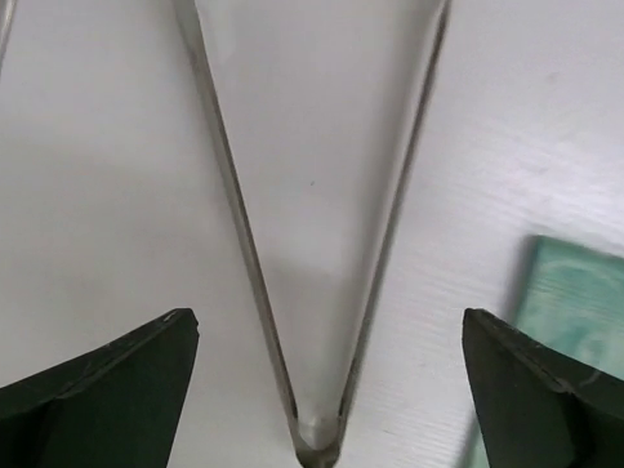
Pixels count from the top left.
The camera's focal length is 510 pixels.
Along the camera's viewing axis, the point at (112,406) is 3.9 in out.
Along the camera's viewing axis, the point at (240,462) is 9.8 in out.
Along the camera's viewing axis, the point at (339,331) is 9.5 in out.
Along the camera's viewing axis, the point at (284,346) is 9.6 in out.
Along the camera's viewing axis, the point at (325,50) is 9.3 in out.
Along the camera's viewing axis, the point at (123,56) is 9.8 in out.
